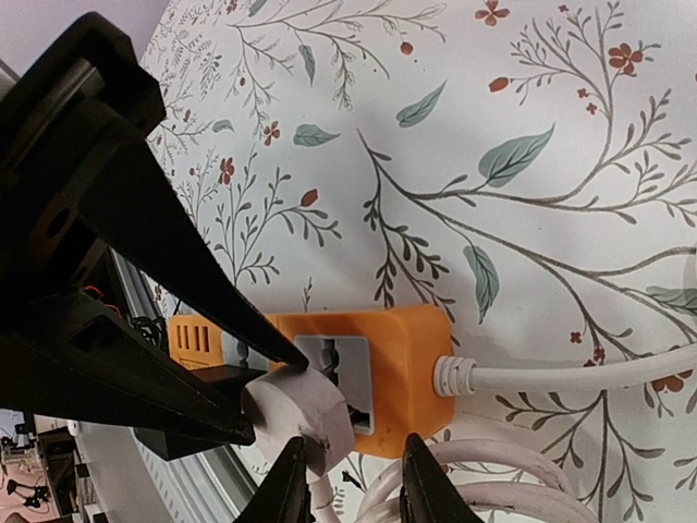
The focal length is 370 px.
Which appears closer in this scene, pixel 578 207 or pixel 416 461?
pixel 416 461

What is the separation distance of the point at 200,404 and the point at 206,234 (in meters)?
0.166

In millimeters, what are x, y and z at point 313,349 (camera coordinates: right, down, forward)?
(-13, 31, 126)

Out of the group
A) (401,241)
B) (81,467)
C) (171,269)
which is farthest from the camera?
(81,467)

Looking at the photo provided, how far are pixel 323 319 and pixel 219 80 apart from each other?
0.221m

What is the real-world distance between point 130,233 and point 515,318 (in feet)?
0.374

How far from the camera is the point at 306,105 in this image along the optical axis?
0.606 ft

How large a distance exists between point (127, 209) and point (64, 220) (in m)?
0.021

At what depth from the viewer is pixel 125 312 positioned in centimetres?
32.5

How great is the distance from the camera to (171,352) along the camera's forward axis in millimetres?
196

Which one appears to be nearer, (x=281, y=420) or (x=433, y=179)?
(x=281, y=420)

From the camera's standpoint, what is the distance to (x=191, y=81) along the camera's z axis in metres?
0.284

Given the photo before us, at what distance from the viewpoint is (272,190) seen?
0.196m

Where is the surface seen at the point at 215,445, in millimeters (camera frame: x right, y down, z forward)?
(-48, 66, 115)

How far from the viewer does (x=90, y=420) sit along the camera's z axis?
0.066 metres

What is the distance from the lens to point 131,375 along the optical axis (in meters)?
0.077

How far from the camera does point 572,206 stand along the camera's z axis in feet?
0.345
